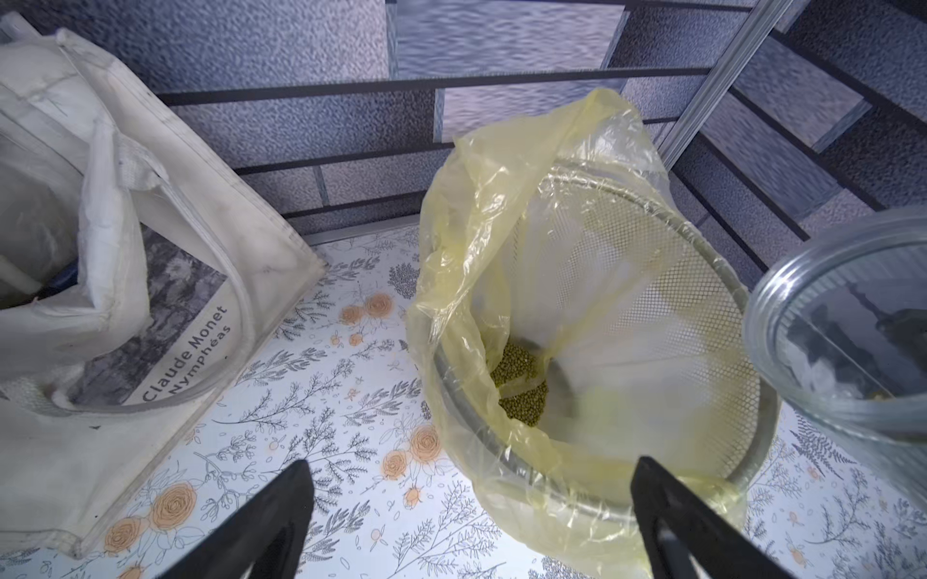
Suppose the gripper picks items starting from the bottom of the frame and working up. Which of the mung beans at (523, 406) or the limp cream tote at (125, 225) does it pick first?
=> The mung beans
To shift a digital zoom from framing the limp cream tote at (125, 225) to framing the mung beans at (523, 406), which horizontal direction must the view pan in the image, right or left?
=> Right
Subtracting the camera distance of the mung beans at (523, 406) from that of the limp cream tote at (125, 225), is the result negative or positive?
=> Negative
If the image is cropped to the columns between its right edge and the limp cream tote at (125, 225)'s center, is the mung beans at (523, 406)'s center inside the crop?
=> Yes
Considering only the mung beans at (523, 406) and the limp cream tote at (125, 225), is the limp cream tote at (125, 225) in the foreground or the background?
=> The foreground
